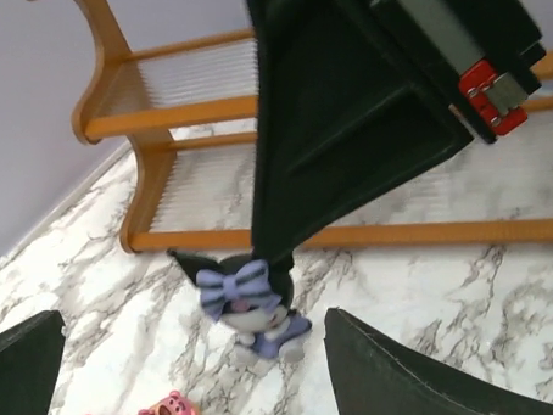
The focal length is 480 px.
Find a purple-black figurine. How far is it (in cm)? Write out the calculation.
Pixel: (247, 297)
Endpoints: (212, 318), (287, 272)
Size in pixels = sqrt((287 - 212)^2 + (318 - 272)^2) = 88 px
Real size: about 3.5 cm
Distance from the camera = focal length * real size / size in pixels = 480 * 3.5 / 88 = 19.1 cm
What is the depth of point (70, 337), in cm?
53.9
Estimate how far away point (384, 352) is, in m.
0.103
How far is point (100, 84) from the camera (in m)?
0.510
